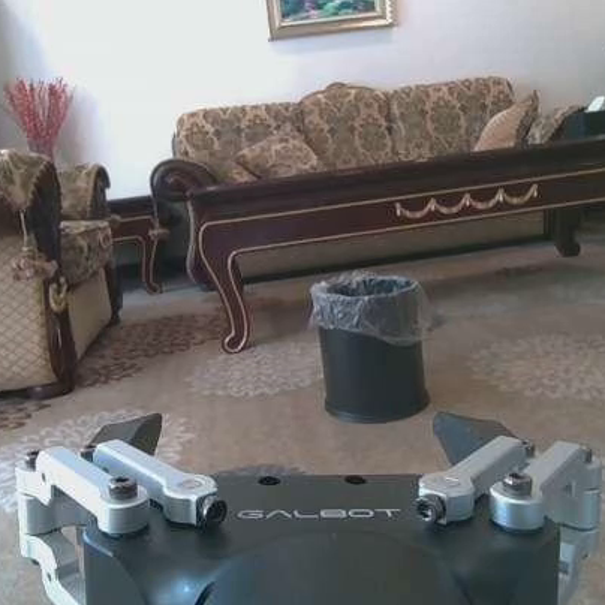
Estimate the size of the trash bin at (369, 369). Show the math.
Real size ≈ 33.1 cm
Edge pixels: (369, 274), (369, 423)
Apparent size = 423 - 274 = 149 px
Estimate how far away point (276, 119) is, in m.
3.437
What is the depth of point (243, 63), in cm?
365.7
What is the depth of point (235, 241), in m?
1.772
